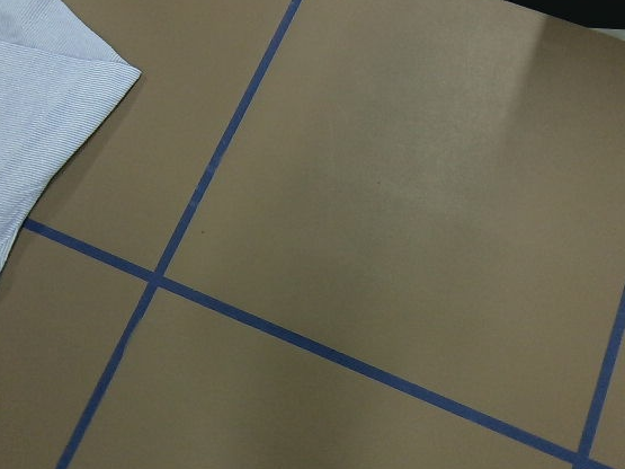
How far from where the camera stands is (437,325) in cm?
46.6

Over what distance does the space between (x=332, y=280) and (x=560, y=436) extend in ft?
0.77

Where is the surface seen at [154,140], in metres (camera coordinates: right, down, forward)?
(-0.156, -0.093, 0.515)

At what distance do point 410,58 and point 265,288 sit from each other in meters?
0.27

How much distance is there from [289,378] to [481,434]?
0.555 ft

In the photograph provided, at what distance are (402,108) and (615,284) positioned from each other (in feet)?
0.84

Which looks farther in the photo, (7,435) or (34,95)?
(34,95)

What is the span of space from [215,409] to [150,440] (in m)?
0.06

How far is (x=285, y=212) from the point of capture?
0.49 metres

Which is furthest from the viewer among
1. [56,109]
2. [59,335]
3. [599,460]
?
[56,109]

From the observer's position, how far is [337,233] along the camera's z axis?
48.7cm

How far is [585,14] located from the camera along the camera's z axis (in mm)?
608

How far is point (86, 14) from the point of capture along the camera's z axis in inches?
21.64

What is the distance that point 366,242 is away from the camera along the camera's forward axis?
0.48 meters

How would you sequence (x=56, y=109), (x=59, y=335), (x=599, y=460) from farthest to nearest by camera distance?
(x=56, y=109)
(x=59, y=335)
(x=599, y=460)

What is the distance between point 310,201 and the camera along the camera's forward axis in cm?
49.5

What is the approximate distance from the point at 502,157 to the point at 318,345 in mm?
251

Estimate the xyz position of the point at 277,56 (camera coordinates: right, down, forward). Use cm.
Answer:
(-3.6, -18.2, 53.0)

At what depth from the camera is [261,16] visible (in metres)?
0.54

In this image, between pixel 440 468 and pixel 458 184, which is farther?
pixel 458 184

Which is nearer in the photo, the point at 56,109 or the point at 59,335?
the point at 59,335

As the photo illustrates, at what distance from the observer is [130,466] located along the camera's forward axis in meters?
0.45

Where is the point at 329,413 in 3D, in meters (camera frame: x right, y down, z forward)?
(0.015, 0.153, 0.452)
